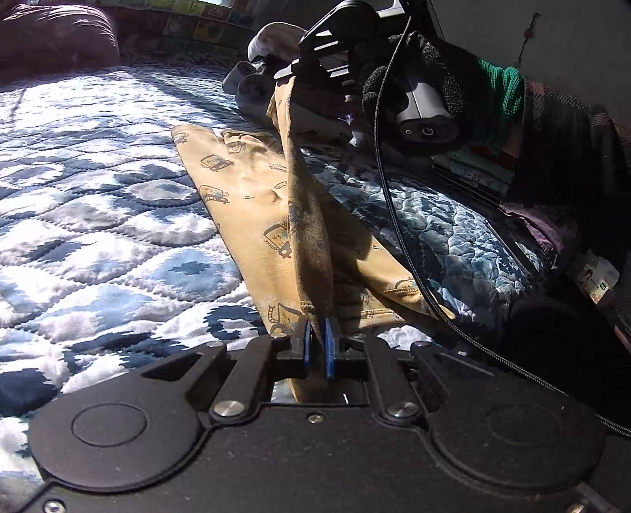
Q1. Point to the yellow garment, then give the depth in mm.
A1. <252, 197>, 245 mm

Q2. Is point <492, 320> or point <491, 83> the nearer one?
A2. Point <491, 83>

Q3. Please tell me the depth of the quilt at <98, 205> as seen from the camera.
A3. Roughly 165 mm

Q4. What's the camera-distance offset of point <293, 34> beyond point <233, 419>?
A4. Roughly 413 mm

